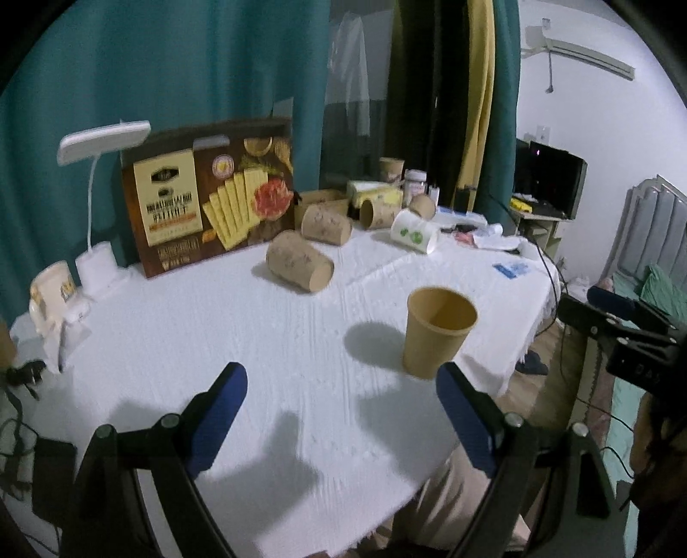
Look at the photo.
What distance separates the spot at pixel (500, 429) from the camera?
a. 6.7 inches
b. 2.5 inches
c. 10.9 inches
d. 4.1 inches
b
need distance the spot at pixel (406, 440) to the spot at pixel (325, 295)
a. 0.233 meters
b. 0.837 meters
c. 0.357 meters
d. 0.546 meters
a
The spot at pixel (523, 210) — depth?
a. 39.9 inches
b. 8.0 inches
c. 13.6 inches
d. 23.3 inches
a
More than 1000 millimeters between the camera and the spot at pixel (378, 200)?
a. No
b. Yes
a
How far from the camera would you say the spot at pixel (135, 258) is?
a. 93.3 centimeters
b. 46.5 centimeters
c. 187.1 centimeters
b
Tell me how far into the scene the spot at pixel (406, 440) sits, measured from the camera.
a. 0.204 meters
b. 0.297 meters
a
